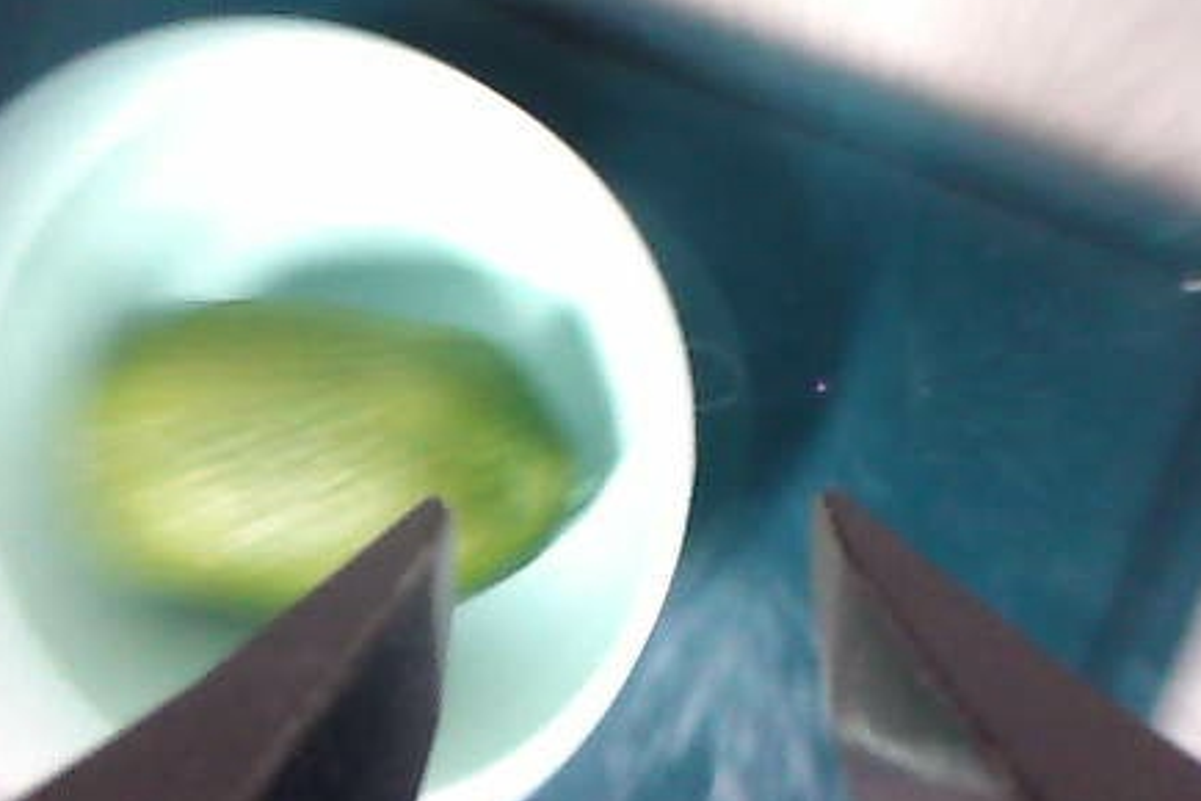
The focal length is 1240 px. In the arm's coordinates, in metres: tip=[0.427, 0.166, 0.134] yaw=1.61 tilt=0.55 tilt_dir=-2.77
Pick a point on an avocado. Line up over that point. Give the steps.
Avocado: at (316, 457)
Going straight down, the gripper lands at: (742, 489)
Gap right in the picture ≈ -0.057 m
Gap up in the picture ≈ 0.006 m
Picture right, in the arm's axes = (cos(yaw), sin(yaw)) = (cos(1.61), sin(1.61)) = (-0.039, 0.999)
Picture up, in the arm's axes = (-sin(yaw), cos(yaw)) = (-0.999, -0.039)
Move = gap right × picture right + gap up × picture up = -0.057 × (-0.039, 0.999) + 0.006 × (-0.999, -0.039) = (-0.004, -0.057) m
Target = tip + move = (0.427, 0.166) + (-0.004, -0.057) = (0.423, 0.109) m
Length of the move = √((-0.004)² + (-0.057)²) = 0.057 m
Lined up to begin with (within 0.02 m)? 0.057 ≥ 0.02, so no
